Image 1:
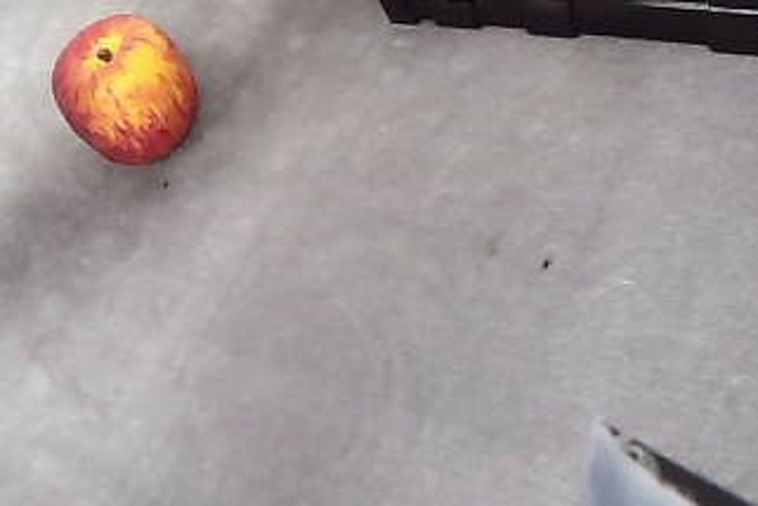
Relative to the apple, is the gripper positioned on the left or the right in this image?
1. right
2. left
1
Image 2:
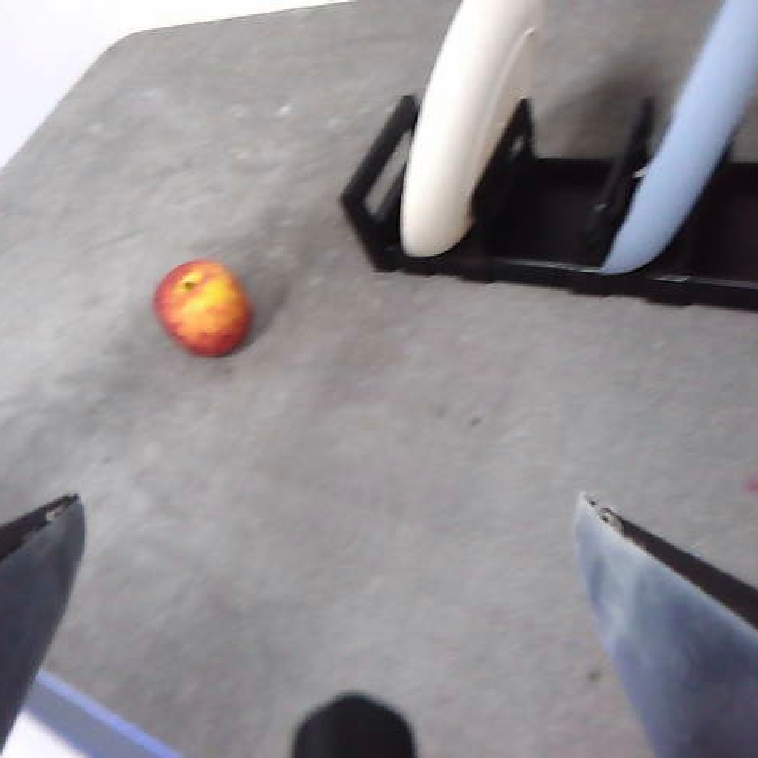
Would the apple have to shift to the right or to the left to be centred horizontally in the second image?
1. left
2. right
2
